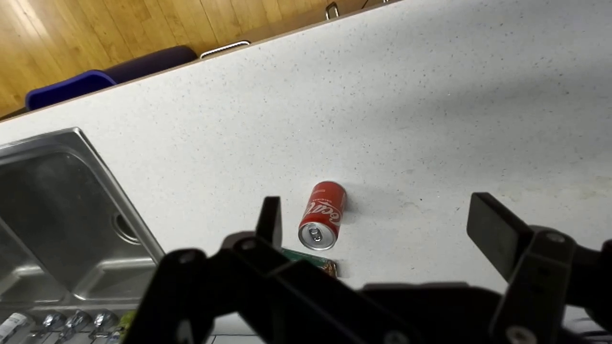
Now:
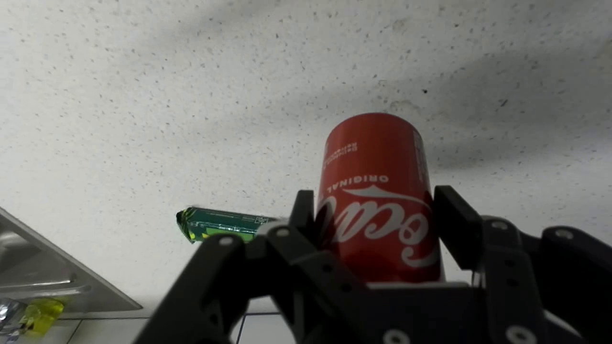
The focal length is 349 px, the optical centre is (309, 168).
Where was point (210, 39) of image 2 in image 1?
[323, 165]
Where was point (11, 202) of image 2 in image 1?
[164, 234]
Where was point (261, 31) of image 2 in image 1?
[348, 165]
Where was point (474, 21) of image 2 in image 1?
[442, 174]
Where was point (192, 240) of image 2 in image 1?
hidden
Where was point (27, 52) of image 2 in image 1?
[230, 159]
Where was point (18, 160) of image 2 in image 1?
[188, 209]
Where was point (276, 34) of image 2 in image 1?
[355, 167]
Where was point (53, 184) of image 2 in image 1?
[200, 225]
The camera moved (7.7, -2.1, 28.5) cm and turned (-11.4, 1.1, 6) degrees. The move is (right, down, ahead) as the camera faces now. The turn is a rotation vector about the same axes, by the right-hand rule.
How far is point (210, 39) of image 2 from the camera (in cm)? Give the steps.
Same point in image 1: (323, 165)
Lens distortion: small
With the camera's turn undone = (323, 165) rotated by (11.4, -1.1, -6) degrees = (312, 94)
Parallax in x = 312 − 210 = 102 px
Pixels from centre = 312 − 309 = 3 px
Depth = (focal length × move right − pixels from centre × move ahead) ÷ parallax = (349 × 7.7 − 3 × 28.5) ÷ 102 = (2687.3 − 85.5) ÷ 102 = 2601.8 ÷ 102 = 25.5 cm
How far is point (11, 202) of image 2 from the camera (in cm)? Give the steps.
Same point in image 1: (164, 234)
Lens distortion: small
With the camera's turn undone = (164, 234) rotated by (11.4, -1.1, -6) degrees = (163, 179)
Parallax in x = 163 − 11 = 152 px
Pixels from centre = 163 − 309 = -146 px
Depth = (focal length × move right − pixels from centre × move ahead) ÷ parallax = (349 × 7.7 − (-146) × 28.5) ÷ 152 = (2687.3 − (-4161)) ÷ 152 = 6848.3 ÷ 152 = 45.1 cm
